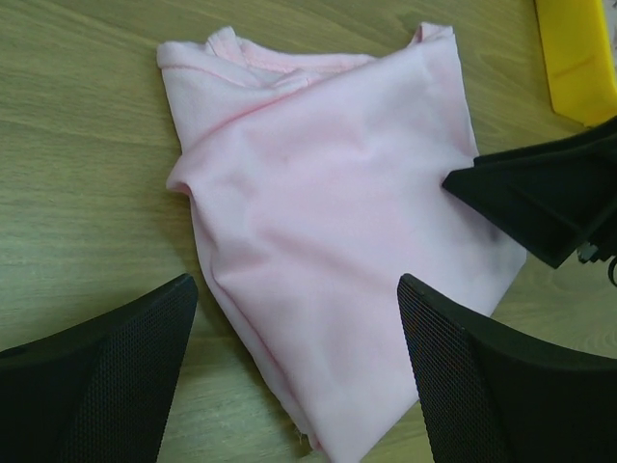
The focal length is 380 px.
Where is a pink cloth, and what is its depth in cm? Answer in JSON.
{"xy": [313, 164], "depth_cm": 20.4}
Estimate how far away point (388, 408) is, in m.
0.193
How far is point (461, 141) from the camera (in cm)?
27.7
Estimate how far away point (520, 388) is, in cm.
6.3
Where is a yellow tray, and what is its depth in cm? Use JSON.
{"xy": [576, 45], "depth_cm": 38.5}
